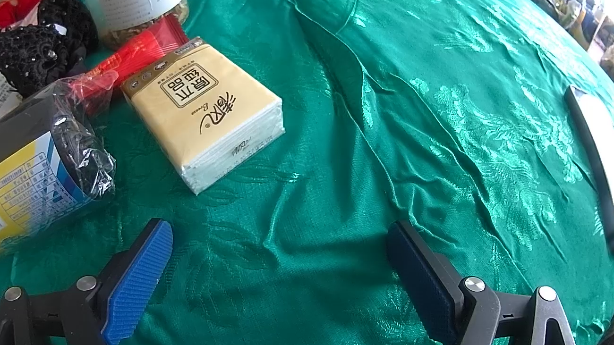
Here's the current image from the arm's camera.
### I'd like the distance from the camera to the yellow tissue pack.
12.2 centimeters

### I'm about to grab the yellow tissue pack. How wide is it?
5.1 centimeters

